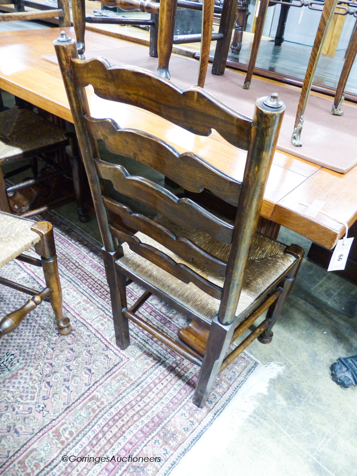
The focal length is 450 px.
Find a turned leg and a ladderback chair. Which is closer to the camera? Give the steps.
Turned leg: at (52, 272), depth ≈ 141.3 cm
Ladderback chair: at (182, 225), depth ≈ 97.1 cm
Depths: 97.1 < 141.3
Closer to the camera: ladderback chair
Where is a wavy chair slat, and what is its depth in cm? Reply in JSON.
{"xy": [164, 98], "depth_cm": 82.2}
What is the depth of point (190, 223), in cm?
95.2
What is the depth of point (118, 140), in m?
0.950
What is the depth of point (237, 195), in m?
0.840
